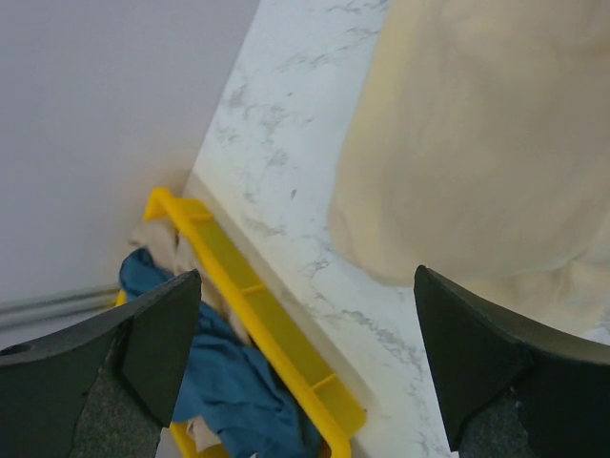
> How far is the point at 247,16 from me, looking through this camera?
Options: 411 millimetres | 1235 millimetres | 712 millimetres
411 millimetres
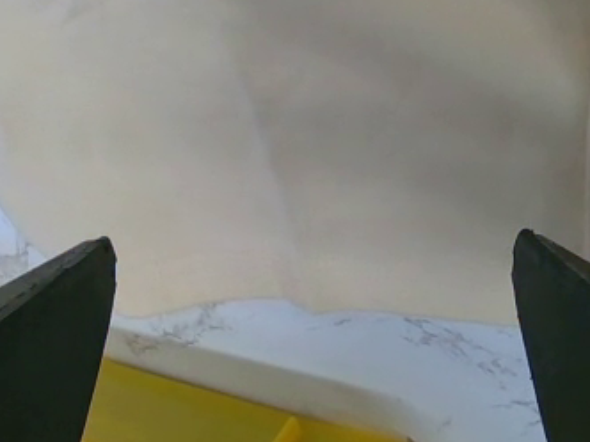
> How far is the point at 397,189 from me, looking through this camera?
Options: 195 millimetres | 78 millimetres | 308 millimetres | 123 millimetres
195 millimetres
